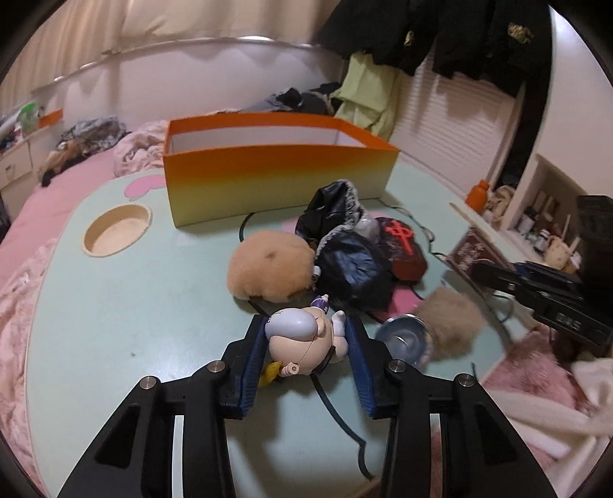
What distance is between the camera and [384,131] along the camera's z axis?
997mm

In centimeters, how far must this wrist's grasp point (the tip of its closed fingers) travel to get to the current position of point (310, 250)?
4.1

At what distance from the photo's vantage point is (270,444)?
0.280 ft

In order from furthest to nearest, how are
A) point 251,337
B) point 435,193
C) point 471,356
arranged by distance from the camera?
point 435,193
point 471,356
point 251,337

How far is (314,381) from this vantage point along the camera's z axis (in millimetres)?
114

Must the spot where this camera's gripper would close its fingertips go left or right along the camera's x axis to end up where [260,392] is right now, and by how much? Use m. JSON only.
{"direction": "left", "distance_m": 0.023}

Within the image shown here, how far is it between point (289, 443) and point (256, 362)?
0.049 meters

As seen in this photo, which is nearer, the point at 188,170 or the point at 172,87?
the point at 188,170

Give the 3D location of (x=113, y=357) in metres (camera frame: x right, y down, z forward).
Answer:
(-0.112, 0.056, 0.094)

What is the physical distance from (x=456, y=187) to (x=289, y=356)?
0.976m

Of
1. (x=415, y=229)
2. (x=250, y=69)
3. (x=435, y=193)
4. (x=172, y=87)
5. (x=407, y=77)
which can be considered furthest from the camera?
(x=250, y=69)

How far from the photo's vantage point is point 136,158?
45.7 cm

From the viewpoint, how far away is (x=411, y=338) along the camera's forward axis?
0.122 m

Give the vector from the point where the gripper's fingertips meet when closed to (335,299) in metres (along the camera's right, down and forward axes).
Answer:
(0.017, -0.012, 0.008)

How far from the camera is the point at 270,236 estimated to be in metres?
0.134

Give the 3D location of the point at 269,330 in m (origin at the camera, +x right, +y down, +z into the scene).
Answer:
(-0.016, 0.031, 0.100)

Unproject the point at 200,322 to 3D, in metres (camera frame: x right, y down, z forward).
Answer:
(-0.062, 0.036, 0.126)

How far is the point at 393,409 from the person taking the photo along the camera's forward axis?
0.201 feet

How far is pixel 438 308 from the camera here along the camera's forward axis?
0.124m

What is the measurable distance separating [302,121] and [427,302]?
272mm

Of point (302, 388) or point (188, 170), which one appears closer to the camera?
point (302, 388)

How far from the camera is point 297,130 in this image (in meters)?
0.286

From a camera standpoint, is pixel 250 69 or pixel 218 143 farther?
pixel 250 69

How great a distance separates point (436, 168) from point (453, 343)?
3.159 feet

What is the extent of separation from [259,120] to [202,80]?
3.992ft

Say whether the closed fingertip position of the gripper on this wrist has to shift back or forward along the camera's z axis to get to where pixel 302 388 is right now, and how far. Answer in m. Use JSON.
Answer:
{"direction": "back", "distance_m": 0.021}

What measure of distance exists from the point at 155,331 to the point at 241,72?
1467 mm
